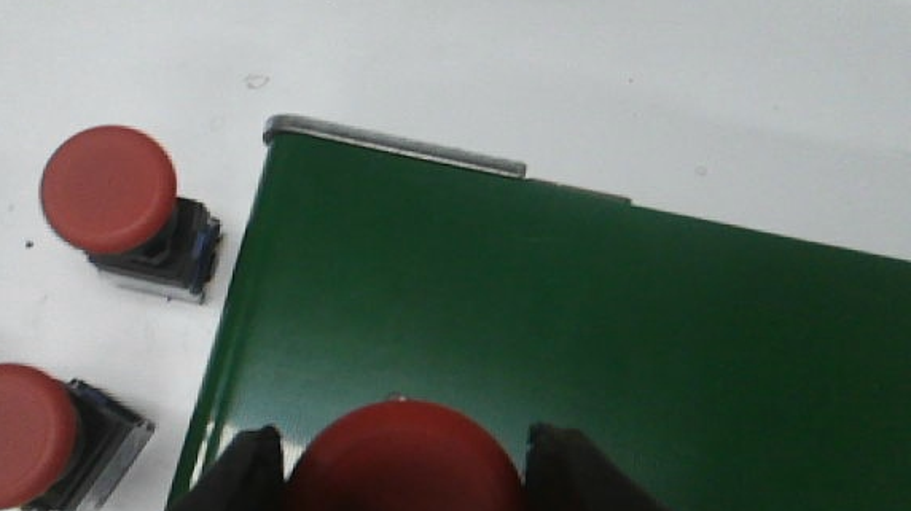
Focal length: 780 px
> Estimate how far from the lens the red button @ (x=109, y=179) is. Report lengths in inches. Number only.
8.9
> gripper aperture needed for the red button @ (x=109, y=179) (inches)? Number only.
1.5
